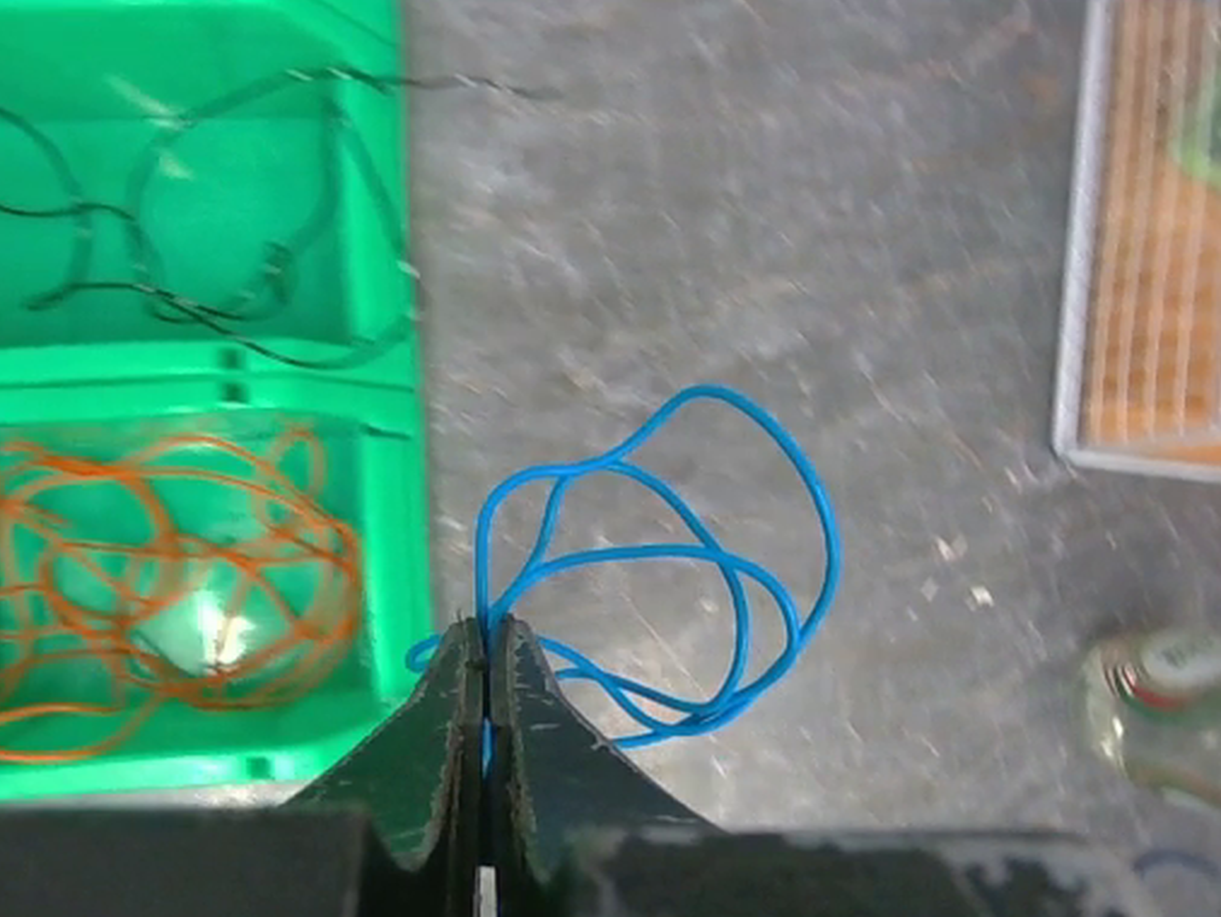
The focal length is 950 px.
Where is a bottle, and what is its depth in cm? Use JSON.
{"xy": [1171, 698], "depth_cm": 33.5}
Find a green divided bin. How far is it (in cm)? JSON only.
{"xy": [271, 220], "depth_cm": 35.4}
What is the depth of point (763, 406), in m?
0.38
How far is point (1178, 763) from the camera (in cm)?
33.2
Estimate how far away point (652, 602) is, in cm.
37.4
